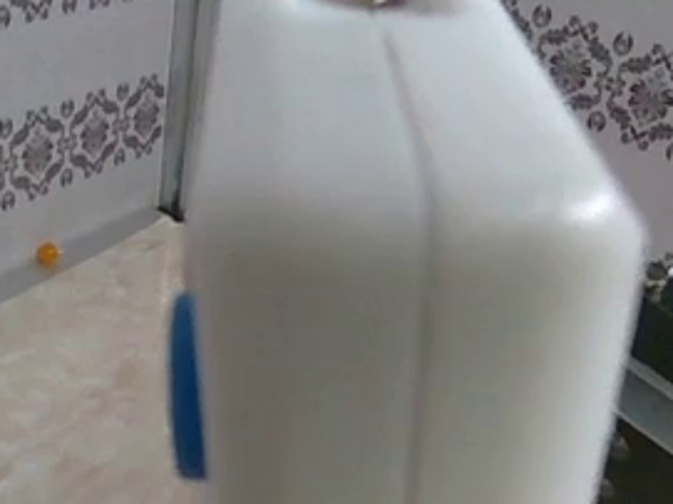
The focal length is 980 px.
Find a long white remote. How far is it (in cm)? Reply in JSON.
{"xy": [413, 242], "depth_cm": 3.9}
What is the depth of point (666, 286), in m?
0.191
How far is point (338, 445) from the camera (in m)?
0.042
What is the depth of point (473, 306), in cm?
4.0
